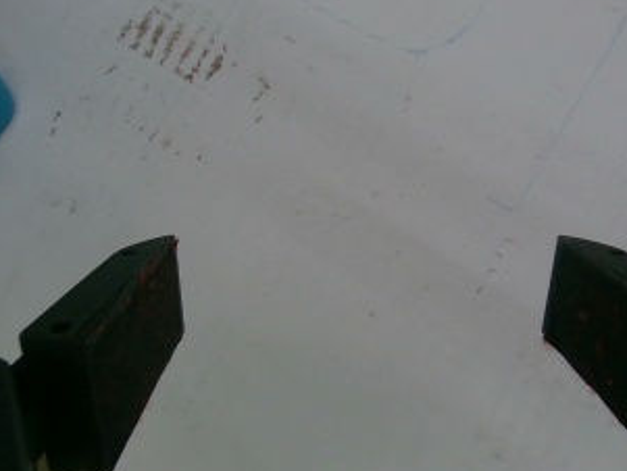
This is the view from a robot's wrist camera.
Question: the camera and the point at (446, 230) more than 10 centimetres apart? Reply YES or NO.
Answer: YES.

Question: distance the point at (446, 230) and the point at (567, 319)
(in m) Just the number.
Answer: 0.181

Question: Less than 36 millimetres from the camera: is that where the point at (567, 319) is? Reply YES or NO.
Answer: NO.

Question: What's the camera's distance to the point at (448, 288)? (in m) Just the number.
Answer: 0.260

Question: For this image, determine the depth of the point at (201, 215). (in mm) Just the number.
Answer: 285

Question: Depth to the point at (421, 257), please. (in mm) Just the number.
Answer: 264

